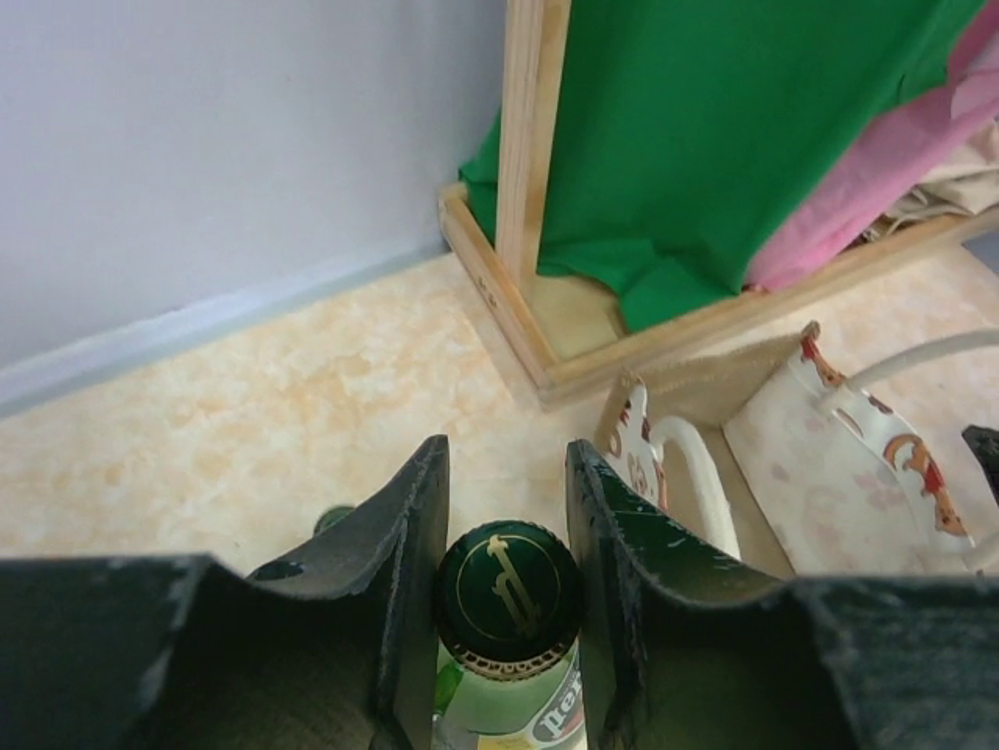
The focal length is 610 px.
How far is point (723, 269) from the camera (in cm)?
50.5
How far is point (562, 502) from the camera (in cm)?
47.8
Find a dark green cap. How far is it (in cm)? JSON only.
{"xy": [508, 577], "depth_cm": 11.0}
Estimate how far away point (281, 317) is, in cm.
55.4
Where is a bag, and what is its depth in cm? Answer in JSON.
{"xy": [806, 477], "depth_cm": 43.1}
